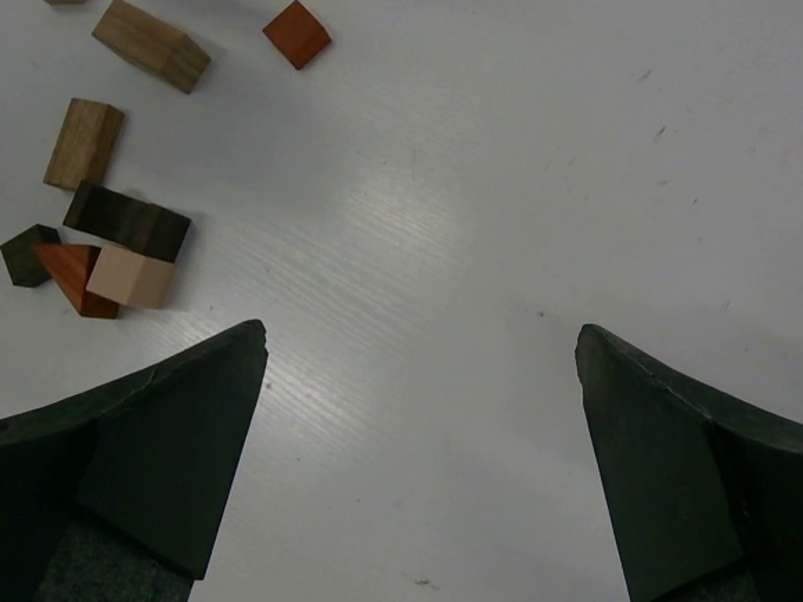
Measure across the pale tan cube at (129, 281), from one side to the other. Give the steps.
Actual span ~ 3.0 cm
Endpoints: (123, 303), (138, 253)
Apparent span = sqrt((138 - 123)**2 + (303 - 253)**2) = 52 px
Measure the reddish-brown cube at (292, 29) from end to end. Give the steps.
Actual span ~ 3.1 cm
Endpoints: (280, 15), (315, 54)
Apparent span = sqrt((315 - 280)**2 + (54 - 15)**2) = 52 px
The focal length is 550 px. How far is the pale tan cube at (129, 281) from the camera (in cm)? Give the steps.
Depth = focal length * actual span / apparent span = 550 * 3.0 / 52 = 31.7 cm
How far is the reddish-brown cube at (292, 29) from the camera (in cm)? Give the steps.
Depth = focal length * actual span / apparent span = 550 * 3.1 / 52 = 32.8 cm
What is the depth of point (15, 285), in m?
0.34
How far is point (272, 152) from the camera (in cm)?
33.9
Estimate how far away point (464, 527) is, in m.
0.29
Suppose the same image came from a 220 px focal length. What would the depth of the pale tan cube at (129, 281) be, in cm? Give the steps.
Depth = focal length * actual span / apparent span = 220 * 3.0 / 52 = 12.7 cm
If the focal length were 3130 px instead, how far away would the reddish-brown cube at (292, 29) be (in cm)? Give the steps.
Depth = focal length * actual span / apparent span = 3130 * 3.1 / 52 = 186.6 cm
